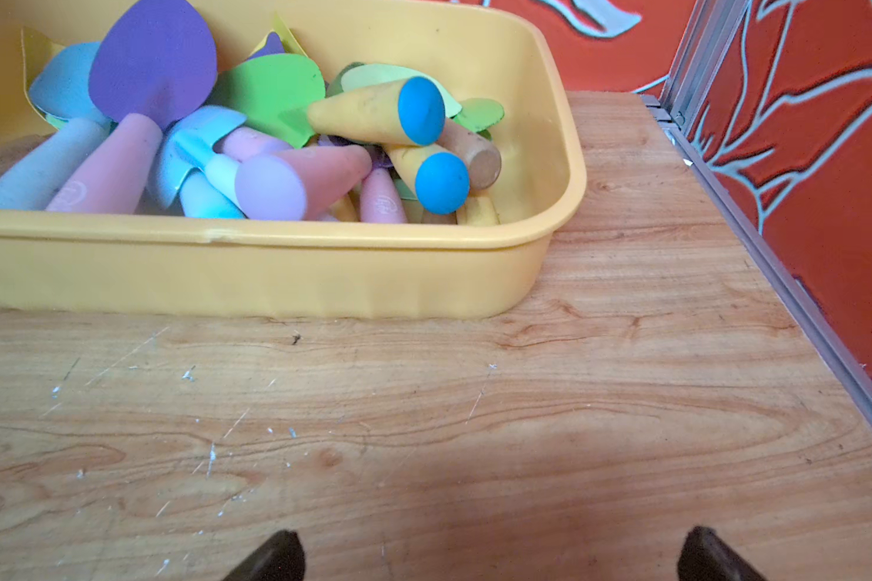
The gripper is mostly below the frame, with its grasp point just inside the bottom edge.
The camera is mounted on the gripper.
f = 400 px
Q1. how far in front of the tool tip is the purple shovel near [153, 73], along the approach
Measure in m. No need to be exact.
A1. 0.21m

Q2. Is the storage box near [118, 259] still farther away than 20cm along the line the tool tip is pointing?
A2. No

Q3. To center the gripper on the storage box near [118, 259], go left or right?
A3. Left

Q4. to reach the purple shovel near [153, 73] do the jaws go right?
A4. No

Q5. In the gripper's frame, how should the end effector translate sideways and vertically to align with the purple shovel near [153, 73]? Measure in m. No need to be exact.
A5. 0.21m left, 0.11m up

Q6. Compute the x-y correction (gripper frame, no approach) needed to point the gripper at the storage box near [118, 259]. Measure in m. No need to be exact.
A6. 0.14m left, 0.04m up

